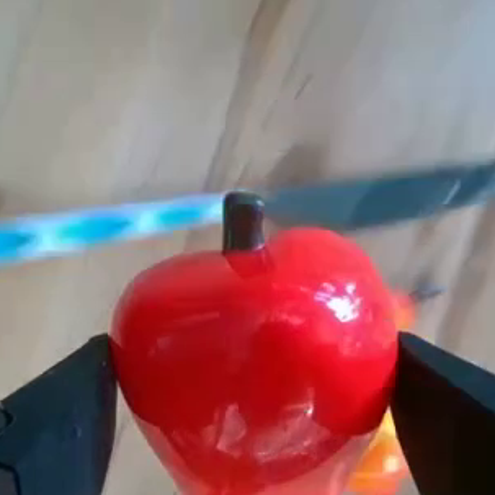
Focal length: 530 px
Operator: Width across the red toy apple at (255,322), please.
Robot: 52 millimeters.
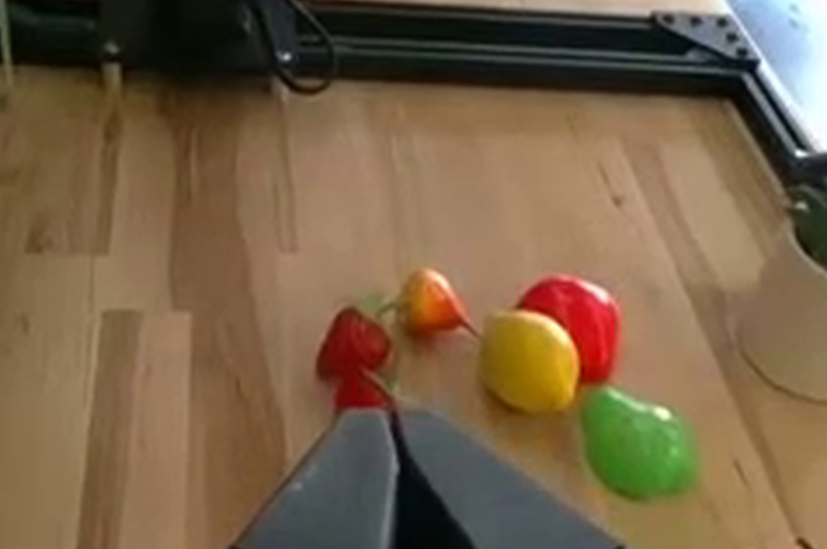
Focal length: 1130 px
Operator: Width across the green pear at (641,449), please.
Robot: 47 millimeters.
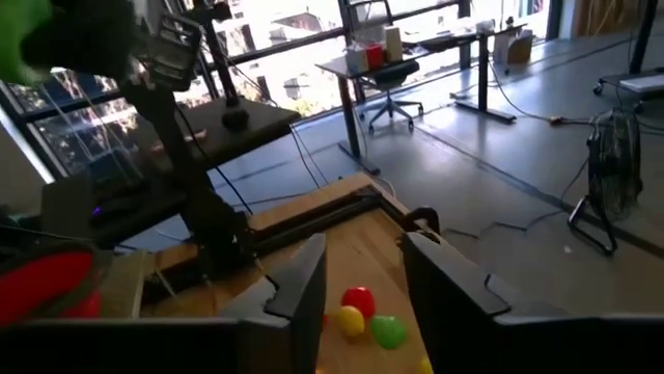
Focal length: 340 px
Operator: Width across the green fruit at (388,328), please.
Robot: 52 millimeters.
